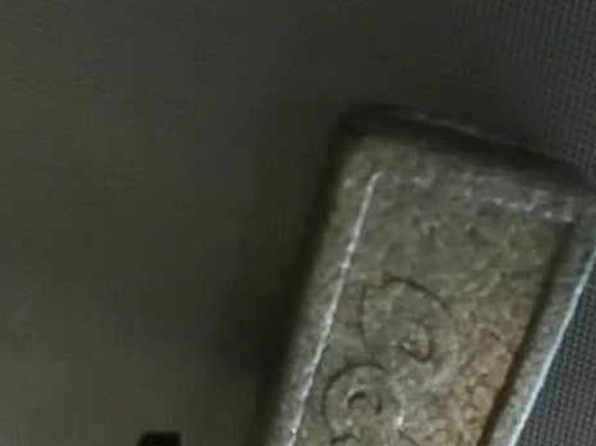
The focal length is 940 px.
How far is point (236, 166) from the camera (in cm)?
19.3
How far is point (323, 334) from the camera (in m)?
0.175
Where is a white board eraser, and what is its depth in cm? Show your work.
Pixel: (416, 358)
Edges: (292, 331), (523, 430)
Size in pixels = sqrt((523 - 292)^2 + (430 - 331)^2) = 251 px
Real size ≈ 4.9 cm
Distance from the camera = focal length * real size / size in pixels = 940 * 4.9 / 251 = 18.4 cm
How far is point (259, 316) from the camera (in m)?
0.209
